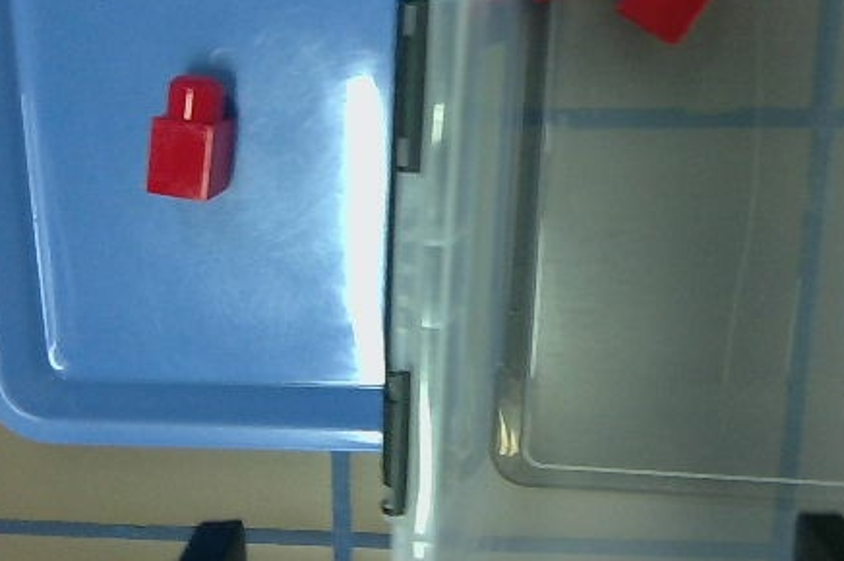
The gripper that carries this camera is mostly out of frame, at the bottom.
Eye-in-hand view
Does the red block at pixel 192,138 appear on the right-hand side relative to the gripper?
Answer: No.
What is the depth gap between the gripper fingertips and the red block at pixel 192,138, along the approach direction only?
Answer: Approx. 27.4 cm.
